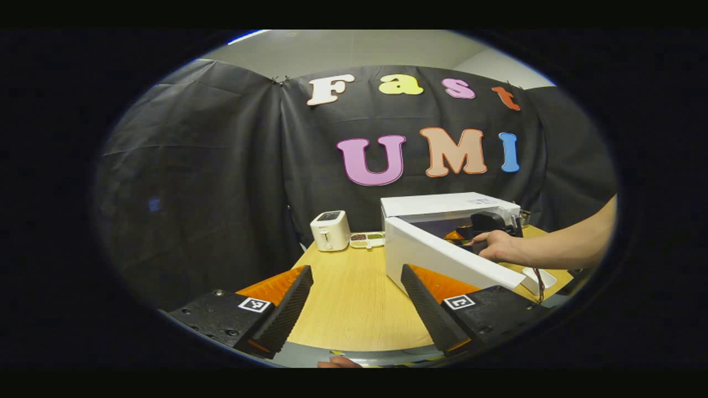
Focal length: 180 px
d(pixel (237, 103), pixel (371, 98)) (cm): 60
d(pixel (347, 179), pixel (288, 176)) (cm): 28
d(pixel (296, 138), pixel (254, 137)) (cm): 20
pixel (371, 98) camera distance (cm): 66
more distant of pixel (296, 138) / pixel (254, 137): pixel (296, 138)
pixel (288, 176) depth (from camera) (cm): 78
